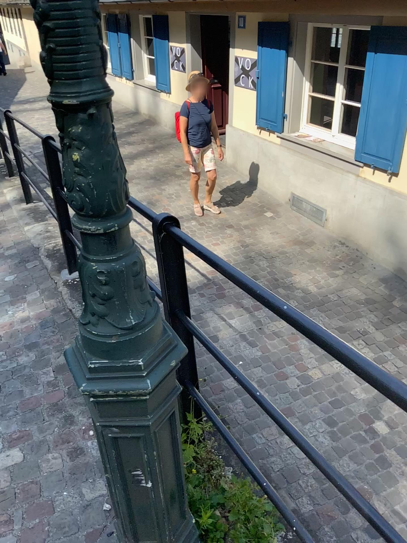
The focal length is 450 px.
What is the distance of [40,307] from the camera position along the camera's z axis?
115 inches

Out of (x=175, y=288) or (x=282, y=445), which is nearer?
(x=175, y=288)

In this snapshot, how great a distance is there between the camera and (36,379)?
7.50 ft

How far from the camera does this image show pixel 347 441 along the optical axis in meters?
3.10

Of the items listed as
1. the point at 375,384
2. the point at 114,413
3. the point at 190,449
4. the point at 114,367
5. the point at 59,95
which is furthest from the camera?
the point at 190,449

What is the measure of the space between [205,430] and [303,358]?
7.37 ft

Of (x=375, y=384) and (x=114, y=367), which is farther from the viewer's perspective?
(x=114, y=367)

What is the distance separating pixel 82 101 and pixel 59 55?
0.23 ft

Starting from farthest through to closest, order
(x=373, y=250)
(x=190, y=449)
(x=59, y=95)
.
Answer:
(x=373, y=250) > (x=190, y=449) > (x=59, y=95)

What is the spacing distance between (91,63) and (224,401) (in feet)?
10.1

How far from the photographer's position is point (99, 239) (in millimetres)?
816

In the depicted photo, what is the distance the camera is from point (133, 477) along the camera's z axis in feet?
3.64

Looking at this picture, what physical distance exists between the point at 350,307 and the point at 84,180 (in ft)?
13.1

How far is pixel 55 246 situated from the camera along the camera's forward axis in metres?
3.84

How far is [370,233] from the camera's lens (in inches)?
191

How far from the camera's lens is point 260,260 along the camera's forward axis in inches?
196

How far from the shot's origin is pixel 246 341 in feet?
12.8

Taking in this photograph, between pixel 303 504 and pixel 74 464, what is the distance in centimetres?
157

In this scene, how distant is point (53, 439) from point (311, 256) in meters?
3.64

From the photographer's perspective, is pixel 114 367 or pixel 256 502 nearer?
pixel 114 367

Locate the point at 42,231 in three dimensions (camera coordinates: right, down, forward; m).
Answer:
(-1.49, -0.36, 4.14)

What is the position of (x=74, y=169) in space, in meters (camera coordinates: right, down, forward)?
(-0.21, -0.17, 0.75)

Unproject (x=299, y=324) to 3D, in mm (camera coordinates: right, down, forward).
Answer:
(181, 105, 865)
